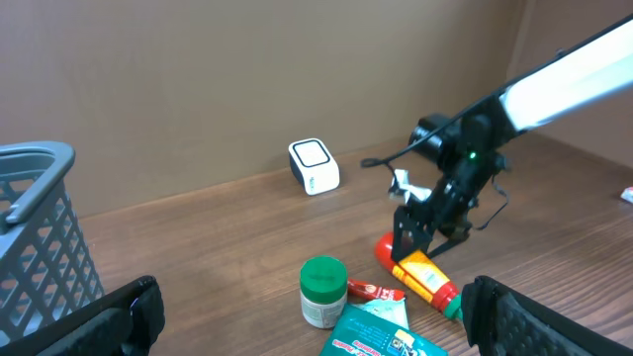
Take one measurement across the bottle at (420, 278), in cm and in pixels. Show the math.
True size: about 5.1 cm
Edge pixels: (412, 289), (433, 263)
Size in the image = sqrt((433 - 412)^2 + (289 - 263)^2) = 33 px
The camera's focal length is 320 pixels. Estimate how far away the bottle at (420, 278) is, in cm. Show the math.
Distance = focal length * true size / size in the image = 320 * 5.1 / 33 = 49.5 cm
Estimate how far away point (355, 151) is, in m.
0.913
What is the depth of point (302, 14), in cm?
68.9
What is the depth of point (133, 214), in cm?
69.9
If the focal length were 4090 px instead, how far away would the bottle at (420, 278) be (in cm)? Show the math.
Distance = focal length * true size / size in the image = 4090 * 5.1 / 33 = 632.1 cm
